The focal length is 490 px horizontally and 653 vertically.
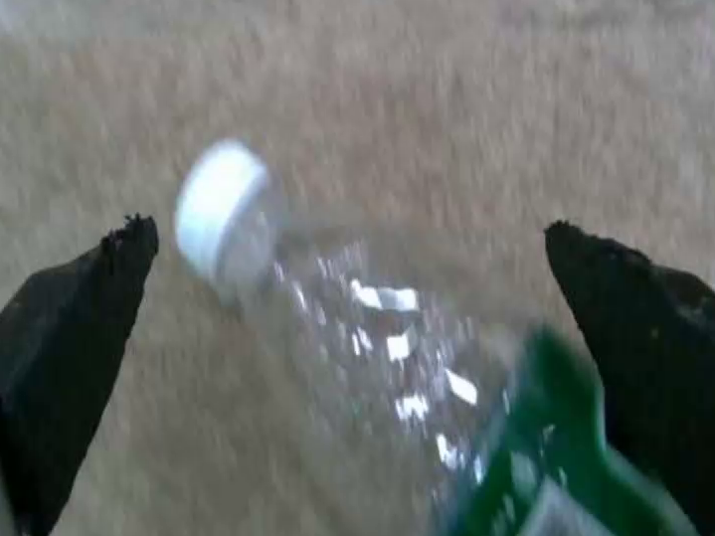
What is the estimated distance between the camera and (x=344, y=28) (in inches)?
8.29

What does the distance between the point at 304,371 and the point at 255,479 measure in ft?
0.09

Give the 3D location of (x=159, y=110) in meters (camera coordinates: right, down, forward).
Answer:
(-0.079, -0.047, 0.184)

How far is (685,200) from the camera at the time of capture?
19.5 centimetres

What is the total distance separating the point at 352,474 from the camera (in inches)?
5.29

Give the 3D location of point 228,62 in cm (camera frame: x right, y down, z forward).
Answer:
(-5.4, -6.5, 19.7)

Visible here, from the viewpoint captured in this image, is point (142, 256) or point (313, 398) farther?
point (313, 398)

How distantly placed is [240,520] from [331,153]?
0.10 meters

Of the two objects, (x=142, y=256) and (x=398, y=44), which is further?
(x=398, y=44)

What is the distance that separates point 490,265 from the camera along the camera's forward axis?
180mm

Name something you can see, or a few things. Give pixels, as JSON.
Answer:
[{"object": "clear bottle", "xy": [354, 316]}]

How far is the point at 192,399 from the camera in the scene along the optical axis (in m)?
0.15

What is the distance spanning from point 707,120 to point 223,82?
0.20m

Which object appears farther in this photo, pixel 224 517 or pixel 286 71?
pixel 286 71

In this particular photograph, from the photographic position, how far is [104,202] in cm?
16.8

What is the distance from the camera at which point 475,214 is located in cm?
18.6

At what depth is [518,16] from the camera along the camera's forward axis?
222 millimetres

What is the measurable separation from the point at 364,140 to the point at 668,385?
0.412ft
